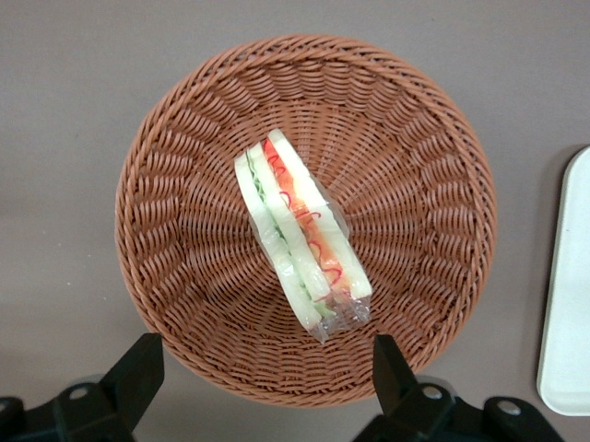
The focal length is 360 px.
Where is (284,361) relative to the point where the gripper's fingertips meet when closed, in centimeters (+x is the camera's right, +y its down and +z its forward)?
(0.0, 7.1, 16.0)

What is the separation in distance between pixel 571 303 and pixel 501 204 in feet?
0.396

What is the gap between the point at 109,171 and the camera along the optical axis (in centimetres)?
32.0

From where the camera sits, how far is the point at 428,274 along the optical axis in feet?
1.029

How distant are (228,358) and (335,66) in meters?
0.252

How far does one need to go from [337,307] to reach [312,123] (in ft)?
0.524

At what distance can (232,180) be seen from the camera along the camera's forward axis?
0.994 feet

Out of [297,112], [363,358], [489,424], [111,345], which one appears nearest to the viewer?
[489,424]

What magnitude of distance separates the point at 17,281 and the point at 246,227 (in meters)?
0.232

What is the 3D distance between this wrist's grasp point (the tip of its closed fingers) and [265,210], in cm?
10.2

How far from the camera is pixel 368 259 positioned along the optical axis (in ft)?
1.052

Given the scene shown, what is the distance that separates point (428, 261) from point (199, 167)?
0.216 meters

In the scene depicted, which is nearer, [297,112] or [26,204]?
[297,112]

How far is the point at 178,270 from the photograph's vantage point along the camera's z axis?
31.7cm

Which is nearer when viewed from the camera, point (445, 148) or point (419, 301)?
point (445, 148)

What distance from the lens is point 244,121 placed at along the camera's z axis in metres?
0.299

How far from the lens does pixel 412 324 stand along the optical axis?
310 mm

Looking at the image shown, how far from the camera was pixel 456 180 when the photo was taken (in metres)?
0.278

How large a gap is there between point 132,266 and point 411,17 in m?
0.304

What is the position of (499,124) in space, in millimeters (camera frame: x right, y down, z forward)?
(176, -89, 311)

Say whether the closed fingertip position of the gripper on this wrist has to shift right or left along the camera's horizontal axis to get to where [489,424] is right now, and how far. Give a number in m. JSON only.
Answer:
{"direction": "right", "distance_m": 0.063}

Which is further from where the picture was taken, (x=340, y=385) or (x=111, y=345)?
(x=111, y=345)

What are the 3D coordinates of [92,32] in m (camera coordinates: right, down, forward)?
(-0.172, -0.162, 0.298)

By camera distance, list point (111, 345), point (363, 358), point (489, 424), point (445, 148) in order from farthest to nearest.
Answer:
point (111, 345) → point (363, 358) → point (445, 148) → point (489, 424)

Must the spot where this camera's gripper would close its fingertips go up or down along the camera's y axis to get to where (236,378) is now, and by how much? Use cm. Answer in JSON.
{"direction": "down", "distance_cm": 7.7}

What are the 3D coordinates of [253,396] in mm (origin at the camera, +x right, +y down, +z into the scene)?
(-38, 145, 302)

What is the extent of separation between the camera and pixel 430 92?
25.0cm
